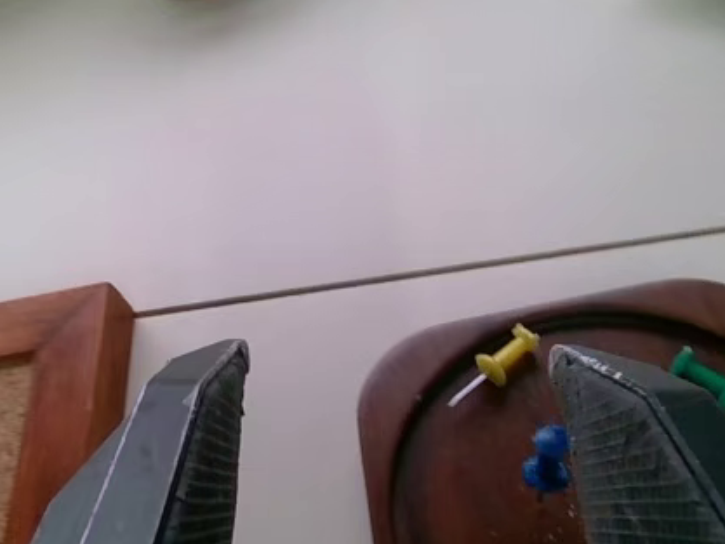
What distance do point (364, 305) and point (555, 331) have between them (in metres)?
0.056

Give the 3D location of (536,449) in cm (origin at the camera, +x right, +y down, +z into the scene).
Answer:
(4.4, 4.5, 17.5)

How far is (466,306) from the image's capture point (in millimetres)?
207

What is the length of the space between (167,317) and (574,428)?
153 millimetres

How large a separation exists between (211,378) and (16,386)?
160 millimetres

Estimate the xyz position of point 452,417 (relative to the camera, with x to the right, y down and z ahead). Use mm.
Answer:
(24, 40, 187)

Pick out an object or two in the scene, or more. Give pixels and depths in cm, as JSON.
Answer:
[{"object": "dark reddish-brown oval wooden dish", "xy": [438, 515], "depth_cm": 17.2}, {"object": "coloured pushpins", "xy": [541, 459], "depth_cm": 17.2}]

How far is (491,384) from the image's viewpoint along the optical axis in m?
0.191

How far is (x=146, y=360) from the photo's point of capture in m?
0.214

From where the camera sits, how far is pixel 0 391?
0.686 feet

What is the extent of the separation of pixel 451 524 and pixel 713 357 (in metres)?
0.080

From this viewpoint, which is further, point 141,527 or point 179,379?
point 179,379

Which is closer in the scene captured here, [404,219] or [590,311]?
[590,311]

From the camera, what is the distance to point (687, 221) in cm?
21.2

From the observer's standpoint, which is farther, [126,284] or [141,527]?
[126,284]

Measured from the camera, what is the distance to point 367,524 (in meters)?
0.174

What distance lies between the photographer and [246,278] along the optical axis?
8.94 inches

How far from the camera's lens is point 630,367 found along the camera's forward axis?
0.092m
